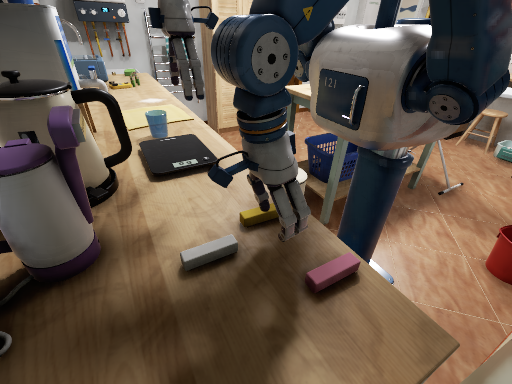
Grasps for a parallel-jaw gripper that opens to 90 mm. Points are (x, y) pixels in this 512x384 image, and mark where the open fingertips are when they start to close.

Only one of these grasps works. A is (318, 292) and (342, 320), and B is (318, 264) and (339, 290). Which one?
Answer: B

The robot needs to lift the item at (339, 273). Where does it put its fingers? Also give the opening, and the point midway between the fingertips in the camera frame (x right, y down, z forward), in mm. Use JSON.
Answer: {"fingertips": [[322, 264], [343, 286]], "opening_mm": 46, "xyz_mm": [116, 125, 382]}

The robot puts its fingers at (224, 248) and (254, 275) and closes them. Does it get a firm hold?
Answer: No

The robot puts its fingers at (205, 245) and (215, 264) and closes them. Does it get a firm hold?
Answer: Yes

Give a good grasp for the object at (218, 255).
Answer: [[198, 242], [222, 269]]

